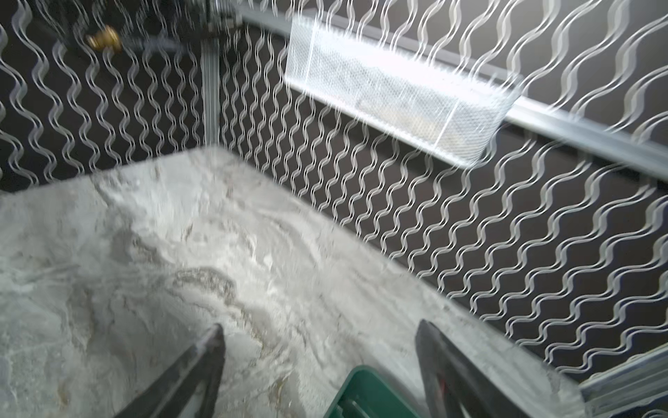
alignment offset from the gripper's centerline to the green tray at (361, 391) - right 5.8 centimetres, then down 28.9 centimetres
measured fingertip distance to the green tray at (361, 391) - 31.9 centimetres
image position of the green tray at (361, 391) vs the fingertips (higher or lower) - lower
